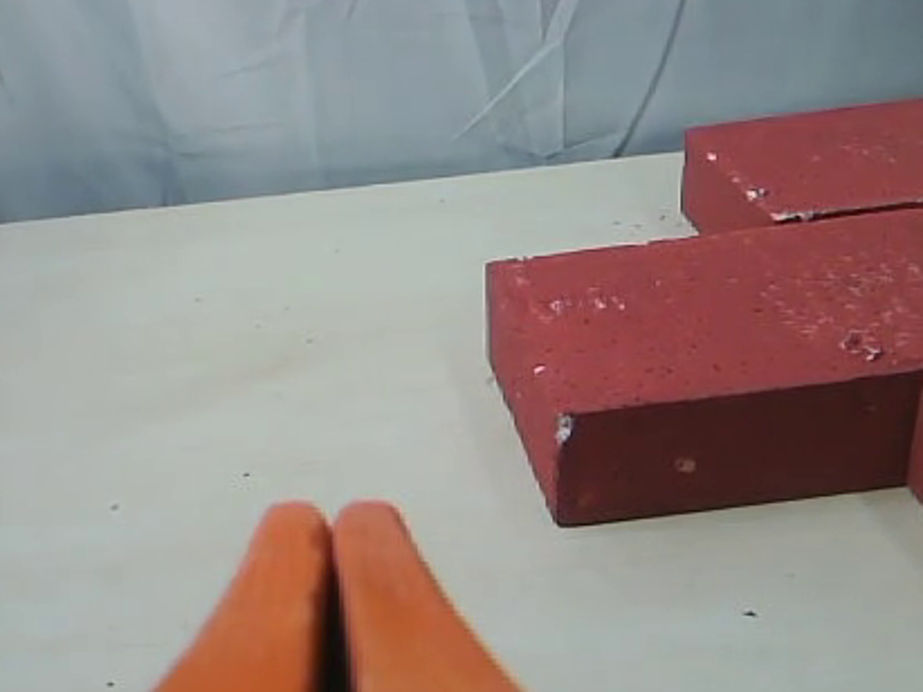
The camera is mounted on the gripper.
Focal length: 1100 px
**The laid brick at pixel <722, 369> is how far from the camera? (in millimetres) Tell me briefly.**
Estimated at 391 mm.

**Does reaching the laid brick at pixel <722, 369> mean moving the hand left or right? Tell me briefly.**
The answer is right.

